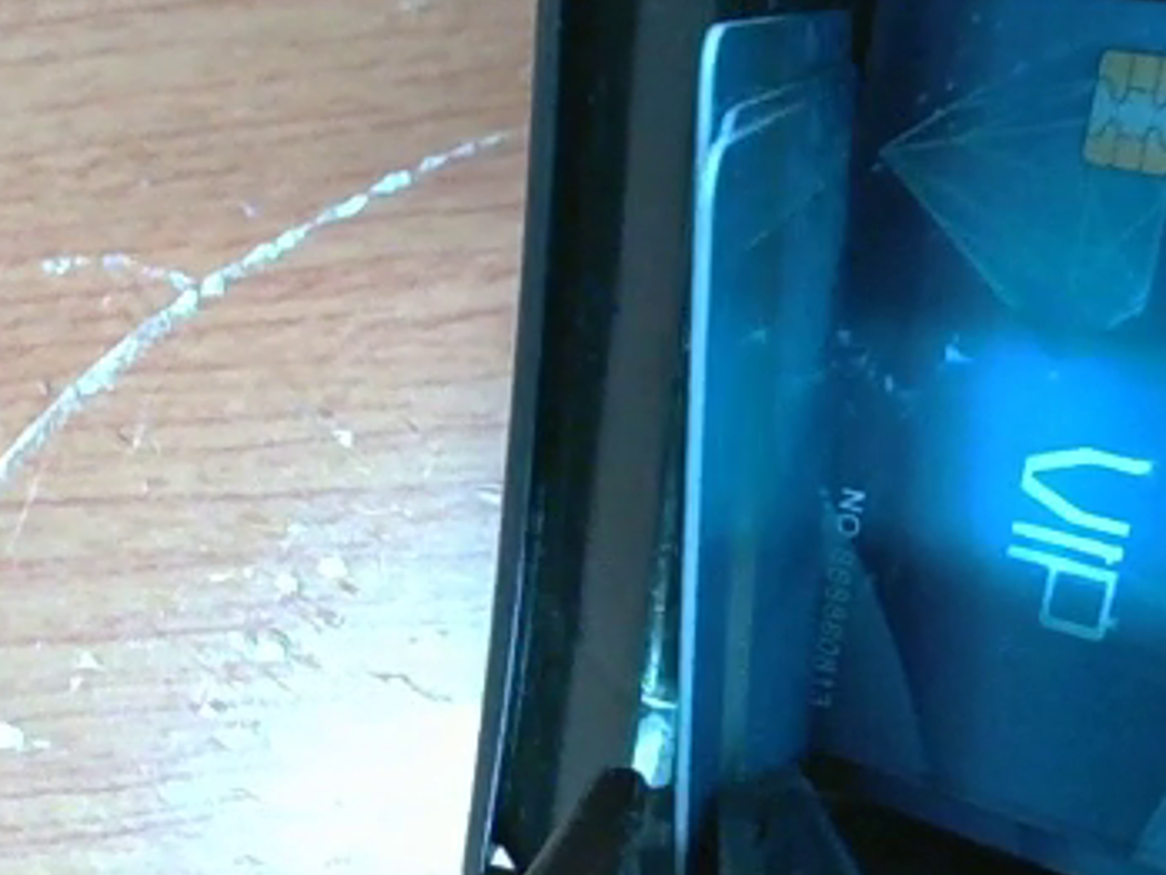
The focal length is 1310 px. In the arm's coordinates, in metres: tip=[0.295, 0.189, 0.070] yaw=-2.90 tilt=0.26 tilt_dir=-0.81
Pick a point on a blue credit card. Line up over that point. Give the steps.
Blue credit card: at (1147, 215)
Going straight down, the gripper lands at: (710, 822)
Gap right in the picture ≈ 0.032 m
Gap up in the picture ≈ 0.042 m
Picture right, in the arm's axes = (cos(yaw), sin(yaw)) = (cos(-2.90), sin(-2.90)) = (-0.971, -0.239)
Picture up, in the arm's axes = (-sin(yaw), cos(yaw)) = (0.239, -0.971)
Move = gap right × picture right + gap up × picture up = 0.032 × (-0.971, -0.239) + 0.042 × (0.239, -0.971) = (-0.021, -0.048) m
Goal = tip + move = (0.295, 0.189) + (-0.021, -0.048) = (0.274, 0.141) m
Distance to move = √((-0.021)² + (-0.048)²) = 0.052 m
Lined up before moving (within 0.02 m)? 0.052 ≥ 0.02, so no
